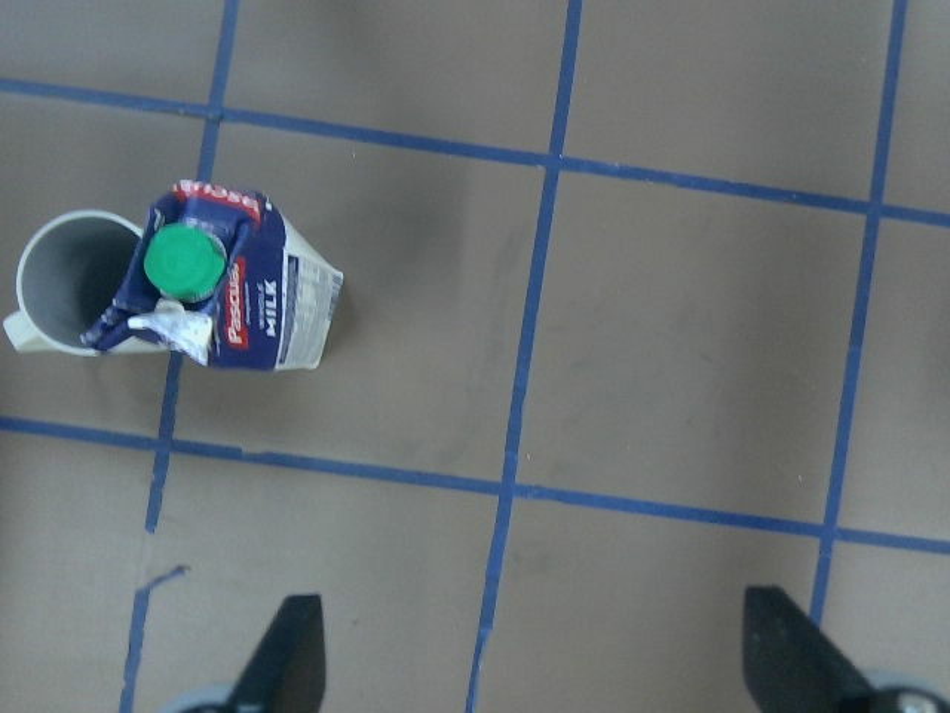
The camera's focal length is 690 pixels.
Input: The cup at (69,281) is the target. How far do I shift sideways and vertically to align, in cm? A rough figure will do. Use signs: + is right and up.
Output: -26, +7
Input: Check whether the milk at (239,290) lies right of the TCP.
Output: no
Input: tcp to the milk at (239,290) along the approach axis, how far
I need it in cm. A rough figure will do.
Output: 17
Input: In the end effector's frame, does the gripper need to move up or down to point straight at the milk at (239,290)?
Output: up
